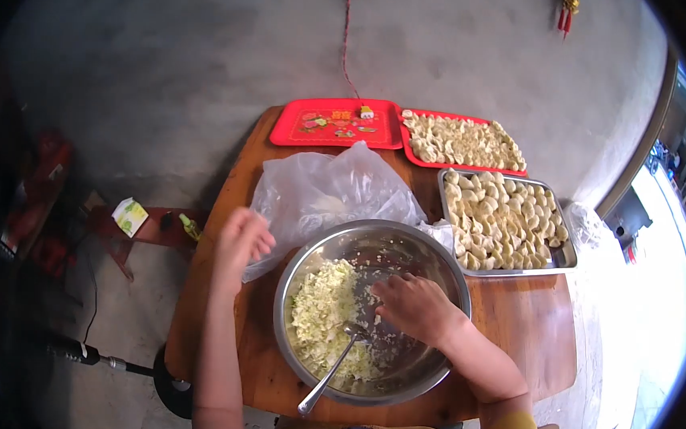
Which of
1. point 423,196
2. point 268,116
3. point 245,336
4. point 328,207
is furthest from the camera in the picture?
point 268,116

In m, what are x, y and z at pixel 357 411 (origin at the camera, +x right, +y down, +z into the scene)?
(0.025, 0.294, 0.283)

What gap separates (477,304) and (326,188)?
0.380m

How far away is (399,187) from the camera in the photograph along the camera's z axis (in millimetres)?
489

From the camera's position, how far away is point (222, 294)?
27.8cm

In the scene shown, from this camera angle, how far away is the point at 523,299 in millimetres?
369

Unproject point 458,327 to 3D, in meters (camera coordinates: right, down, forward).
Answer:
(0.131, 0.125, 0.234)

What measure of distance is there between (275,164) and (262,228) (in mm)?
219

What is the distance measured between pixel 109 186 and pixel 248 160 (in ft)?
6.922

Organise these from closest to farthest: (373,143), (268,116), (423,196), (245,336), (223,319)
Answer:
(223,319) → (245,336) → (423,196) → (373,143) → (268,116)

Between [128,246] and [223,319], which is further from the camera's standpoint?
[128,246]

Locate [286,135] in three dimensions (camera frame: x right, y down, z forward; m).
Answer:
(-0.159, -0.225, 0.668)

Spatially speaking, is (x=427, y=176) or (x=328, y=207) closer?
(x=328, y=207)

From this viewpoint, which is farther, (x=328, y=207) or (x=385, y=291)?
(x=328, y=207)

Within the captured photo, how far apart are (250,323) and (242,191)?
0.316 metres

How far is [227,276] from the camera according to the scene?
285 millimetres

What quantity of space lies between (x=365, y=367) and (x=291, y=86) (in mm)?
787

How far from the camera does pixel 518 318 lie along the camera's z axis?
0.350 m

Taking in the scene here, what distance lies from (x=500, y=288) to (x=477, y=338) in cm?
21.4

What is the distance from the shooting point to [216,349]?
0.265 metres

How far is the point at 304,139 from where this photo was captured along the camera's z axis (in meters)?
0.659

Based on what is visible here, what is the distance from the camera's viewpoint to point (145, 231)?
748 mm

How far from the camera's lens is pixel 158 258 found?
1301mm
